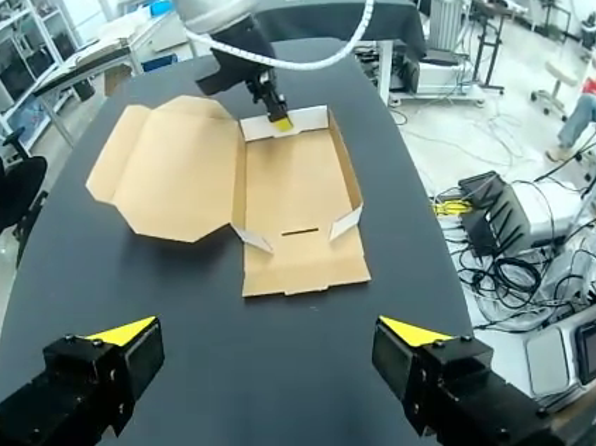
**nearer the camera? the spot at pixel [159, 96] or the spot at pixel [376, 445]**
the spot at pixel [376, 445]

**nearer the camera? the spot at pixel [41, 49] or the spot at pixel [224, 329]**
the spot at pixel [224, 329]

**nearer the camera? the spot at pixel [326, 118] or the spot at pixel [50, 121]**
the spot at pixel [326, 118]

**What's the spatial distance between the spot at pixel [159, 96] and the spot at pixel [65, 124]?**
about 272.3 cm

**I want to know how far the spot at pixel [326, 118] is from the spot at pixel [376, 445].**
about 44.9 cm

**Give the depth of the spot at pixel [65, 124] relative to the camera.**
about 225.9 cm

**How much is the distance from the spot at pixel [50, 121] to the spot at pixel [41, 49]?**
about 88.0 cm

